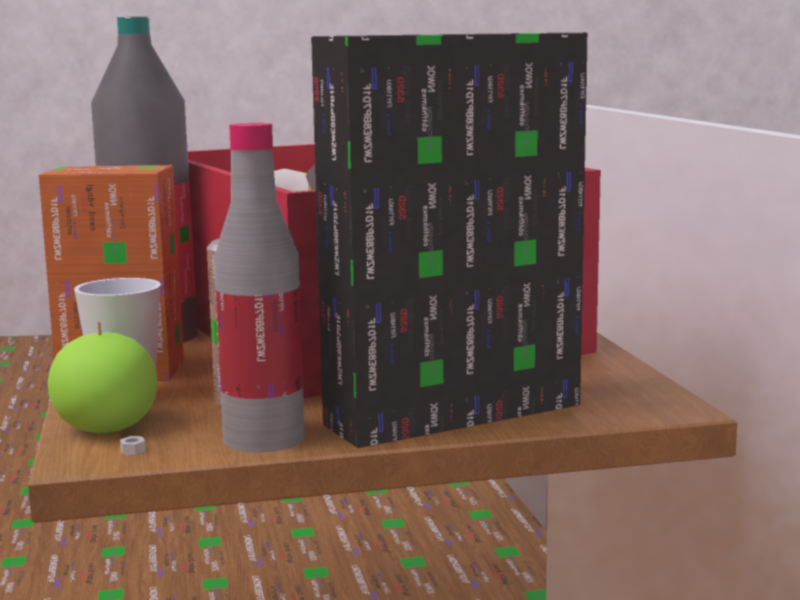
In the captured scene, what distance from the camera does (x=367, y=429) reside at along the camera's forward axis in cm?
84.2

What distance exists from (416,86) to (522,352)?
223mm

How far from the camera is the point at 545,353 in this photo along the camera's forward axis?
0.905m

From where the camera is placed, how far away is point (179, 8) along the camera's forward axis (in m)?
3.652

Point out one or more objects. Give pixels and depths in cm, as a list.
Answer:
- nut [132,445]: 83.2 cm

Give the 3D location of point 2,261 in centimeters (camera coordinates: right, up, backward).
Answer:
(-129.5, 12.5, -380.4)

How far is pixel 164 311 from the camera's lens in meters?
1.000

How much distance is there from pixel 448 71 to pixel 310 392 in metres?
0.297

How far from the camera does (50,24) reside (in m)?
3.647

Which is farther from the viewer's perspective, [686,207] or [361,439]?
[686,207]

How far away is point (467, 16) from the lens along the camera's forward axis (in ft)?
12.115

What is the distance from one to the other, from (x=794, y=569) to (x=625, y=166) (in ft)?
1.851

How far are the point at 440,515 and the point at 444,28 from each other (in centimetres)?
186.3

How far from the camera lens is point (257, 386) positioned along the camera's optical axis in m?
0.825

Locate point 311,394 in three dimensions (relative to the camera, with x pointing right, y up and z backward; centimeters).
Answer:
(-7.3, -7.8, -96.4)

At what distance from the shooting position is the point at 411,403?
0.855 m

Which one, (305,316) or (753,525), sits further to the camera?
(753,525)

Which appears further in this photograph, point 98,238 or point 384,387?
point 98,238
